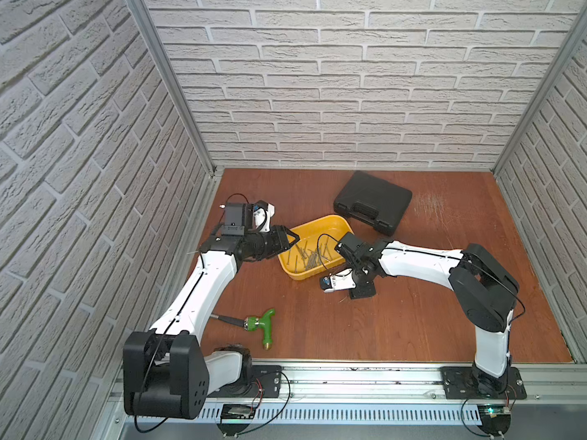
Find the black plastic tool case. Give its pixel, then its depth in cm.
(382, 203), 104.5 cm
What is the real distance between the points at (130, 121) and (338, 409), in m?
0.89
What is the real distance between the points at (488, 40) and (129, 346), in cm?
108.1
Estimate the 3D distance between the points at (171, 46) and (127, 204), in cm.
48.1
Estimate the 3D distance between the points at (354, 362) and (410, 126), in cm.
80.2
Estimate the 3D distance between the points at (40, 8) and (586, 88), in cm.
124.9
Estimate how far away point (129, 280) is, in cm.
79.5
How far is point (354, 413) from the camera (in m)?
0.72
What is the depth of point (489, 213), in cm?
110.4
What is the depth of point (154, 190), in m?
0.90
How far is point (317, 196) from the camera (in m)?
1.14
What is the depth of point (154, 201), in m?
0.90
